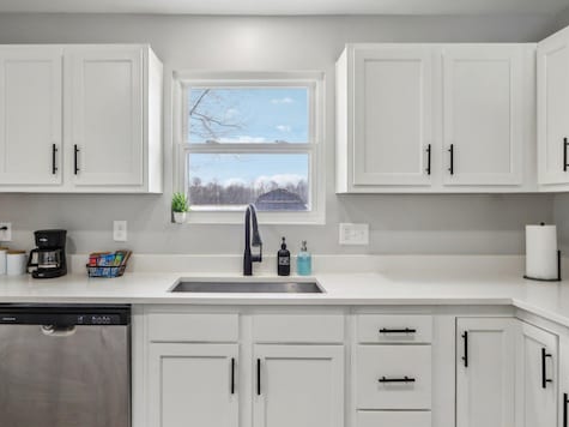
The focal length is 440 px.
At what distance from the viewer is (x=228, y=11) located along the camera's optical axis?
8.33 ft

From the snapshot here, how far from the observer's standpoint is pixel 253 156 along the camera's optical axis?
273cm

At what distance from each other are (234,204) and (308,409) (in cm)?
125

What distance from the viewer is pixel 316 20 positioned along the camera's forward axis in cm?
263

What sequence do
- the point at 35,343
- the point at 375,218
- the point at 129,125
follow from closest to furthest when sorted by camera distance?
1. the point at 35,343
2. the point at 129,125
3. the point at 375,218

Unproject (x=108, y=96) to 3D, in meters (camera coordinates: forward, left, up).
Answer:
(2.24, 0.94, 0.62)

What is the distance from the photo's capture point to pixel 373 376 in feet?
6.63

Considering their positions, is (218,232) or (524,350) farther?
(218,232)

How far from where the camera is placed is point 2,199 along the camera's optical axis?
8.26 feet

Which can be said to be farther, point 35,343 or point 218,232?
point 218,232

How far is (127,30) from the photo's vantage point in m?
2.55

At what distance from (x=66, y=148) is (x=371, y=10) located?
75.2 inches

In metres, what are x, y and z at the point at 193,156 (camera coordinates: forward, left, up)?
(2.70, 0.57, 0.36)

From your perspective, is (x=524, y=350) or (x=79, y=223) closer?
(x=524, y=350)

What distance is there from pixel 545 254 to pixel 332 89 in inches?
58.3

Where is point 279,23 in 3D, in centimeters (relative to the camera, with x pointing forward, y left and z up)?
(262, 3, 115)

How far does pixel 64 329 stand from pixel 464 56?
2.39 meters

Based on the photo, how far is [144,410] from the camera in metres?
1.96

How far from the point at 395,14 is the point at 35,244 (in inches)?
100

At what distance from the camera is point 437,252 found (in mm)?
2712

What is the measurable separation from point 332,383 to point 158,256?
1.23 metres

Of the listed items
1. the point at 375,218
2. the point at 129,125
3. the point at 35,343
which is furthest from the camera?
the point at 375,218

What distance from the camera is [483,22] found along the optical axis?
2.71 meters
